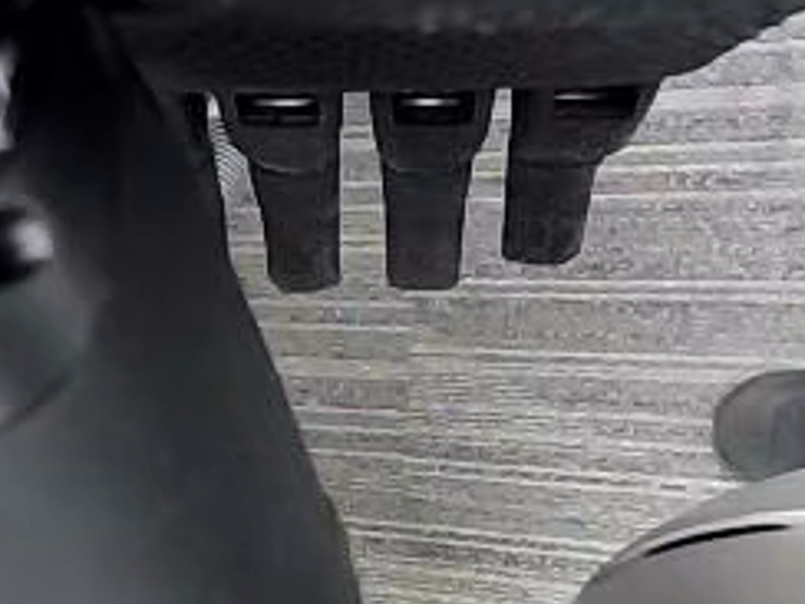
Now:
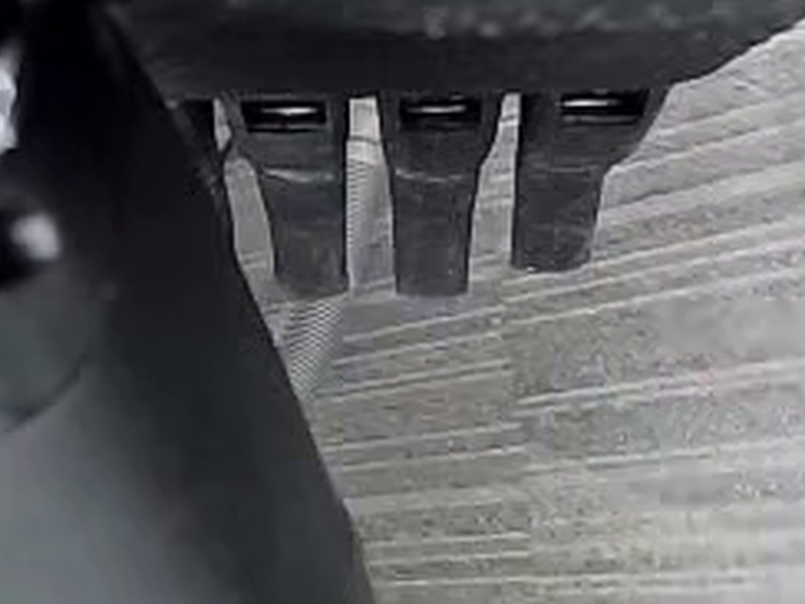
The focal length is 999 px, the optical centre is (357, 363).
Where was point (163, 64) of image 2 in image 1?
on the gripper
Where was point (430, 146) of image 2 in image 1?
on the gripper
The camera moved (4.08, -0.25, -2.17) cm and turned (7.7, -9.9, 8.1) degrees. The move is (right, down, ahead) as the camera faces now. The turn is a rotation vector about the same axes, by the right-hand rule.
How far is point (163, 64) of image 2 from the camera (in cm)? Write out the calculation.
In image 1: it moves with the camera, so can't triangulate
Depth ≈ 8.4 cm
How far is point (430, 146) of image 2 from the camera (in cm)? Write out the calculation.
In image 1: it moves with the camera, so can't triangulate
Depth ≈ 12.9 cm
